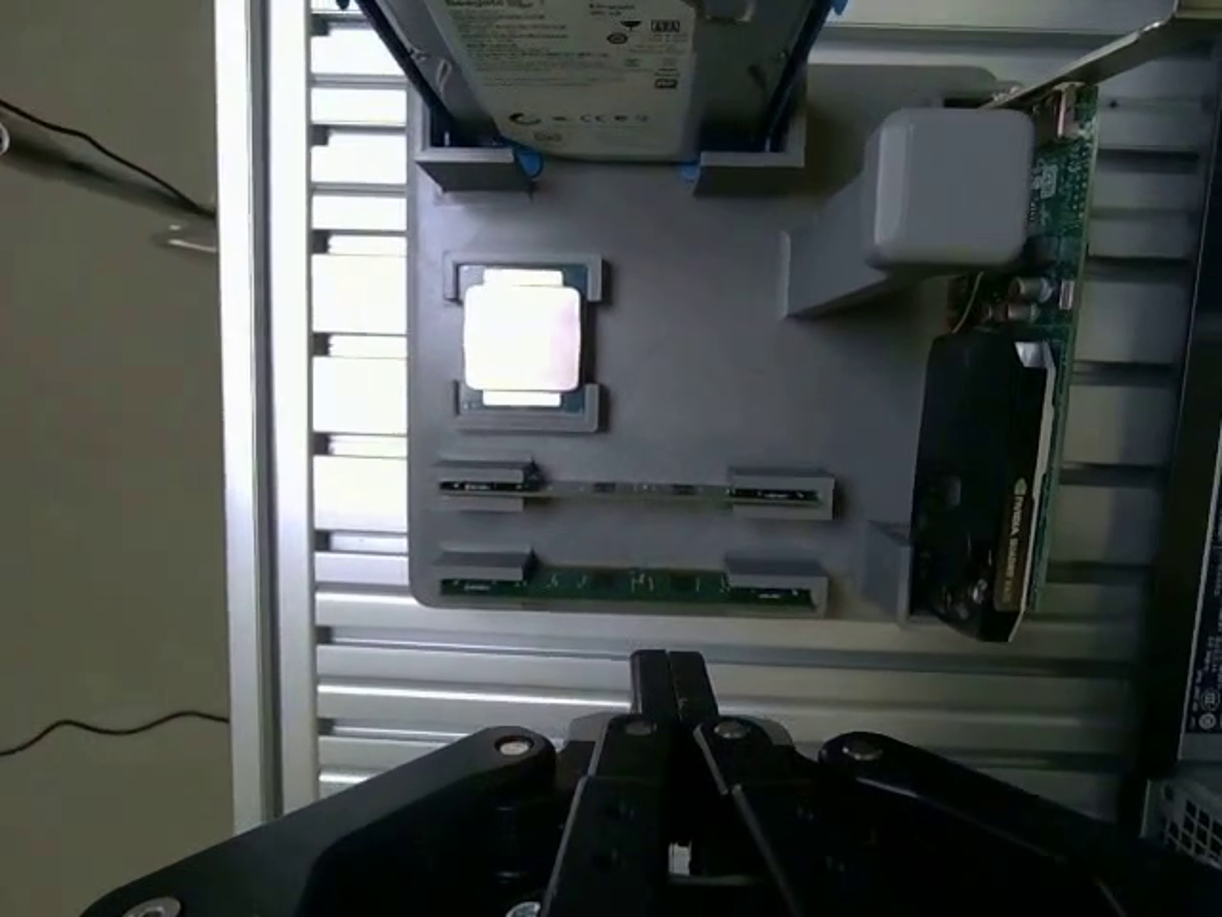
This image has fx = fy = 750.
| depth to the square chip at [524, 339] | 27.3 centimeters |
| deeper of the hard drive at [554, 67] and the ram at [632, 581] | the ram |
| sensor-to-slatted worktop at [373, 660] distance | 31.4 centimeters |
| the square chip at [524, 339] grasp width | 4.3 centimeters |
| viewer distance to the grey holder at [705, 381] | 28.6 centimeters |
